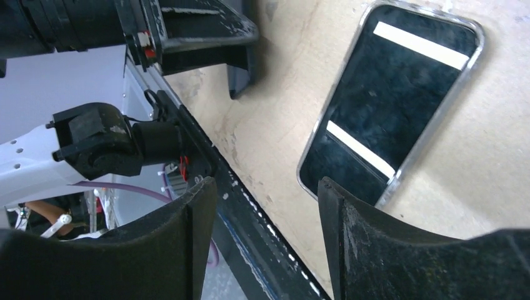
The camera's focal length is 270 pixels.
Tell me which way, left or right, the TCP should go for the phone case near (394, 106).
Right
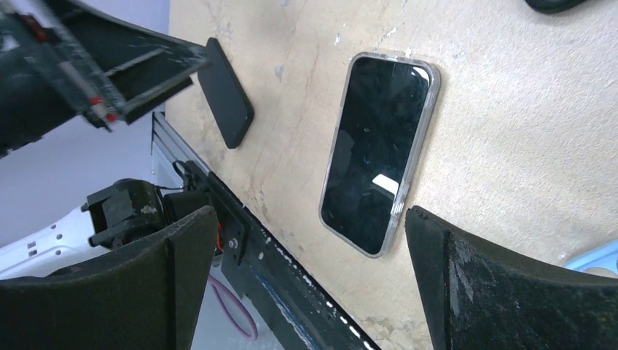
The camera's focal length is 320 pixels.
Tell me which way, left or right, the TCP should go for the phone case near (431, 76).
Right
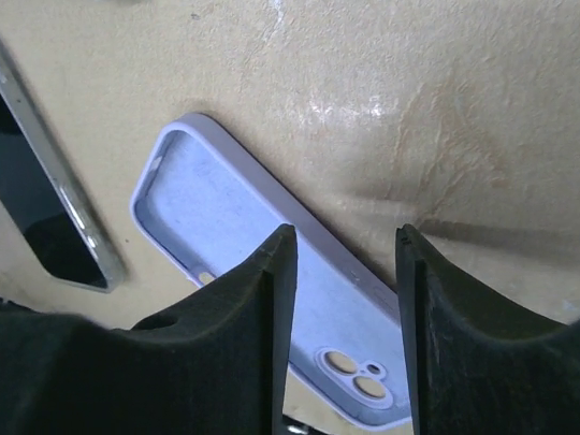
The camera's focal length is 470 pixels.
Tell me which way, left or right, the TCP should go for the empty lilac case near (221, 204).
Left
